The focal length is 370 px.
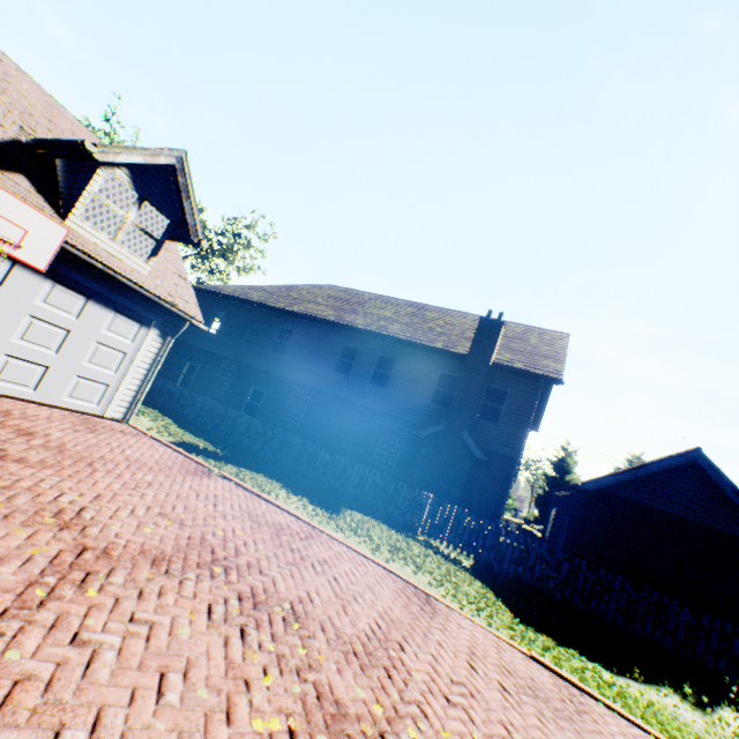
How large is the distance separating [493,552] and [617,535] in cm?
495

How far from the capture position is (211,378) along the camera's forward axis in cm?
2030

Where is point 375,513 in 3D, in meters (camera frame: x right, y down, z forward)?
(0.21, 4.75, 12.20)

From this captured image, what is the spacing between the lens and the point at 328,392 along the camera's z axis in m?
17.7

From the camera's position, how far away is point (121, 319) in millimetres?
9609

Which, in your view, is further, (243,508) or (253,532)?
(243,508)

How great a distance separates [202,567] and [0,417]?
5337 mm

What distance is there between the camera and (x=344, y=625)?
459 centimetres

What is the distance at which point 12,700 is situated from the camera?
2117 mm

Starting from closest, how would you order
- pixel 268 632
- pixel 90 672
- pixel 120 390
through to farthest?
1. pixel 90 672
2. pixel 268 632
3. pixel 120 390

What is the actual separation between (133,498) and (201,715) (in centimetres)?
390

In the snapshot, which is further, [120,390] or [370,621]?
[120,390]

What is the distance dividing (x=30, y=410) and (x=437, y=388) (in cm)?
1301

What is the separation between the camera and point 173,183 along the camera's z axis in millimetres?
10000

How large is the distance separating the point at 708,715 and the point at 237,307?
22704 mm

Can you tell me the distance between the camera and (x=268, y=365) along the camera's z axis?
63.4 feet

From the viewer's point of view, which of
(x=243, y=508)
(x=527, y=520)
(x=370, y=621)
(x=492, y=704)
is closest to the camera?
(x=492, y=704)

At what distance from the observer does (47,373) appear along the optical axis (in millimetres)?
8492

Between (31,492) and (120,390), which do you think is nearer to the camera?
(31,492)

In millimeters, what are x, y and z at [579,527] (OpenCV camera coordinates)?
(7254, 5455, 12789)

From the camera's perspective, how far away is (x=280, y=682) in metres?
3.16

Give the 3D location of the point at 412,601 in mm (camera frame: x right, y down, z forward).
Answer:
(753, 4024, 6422)

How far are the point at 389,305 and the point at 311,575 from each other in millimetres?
18282
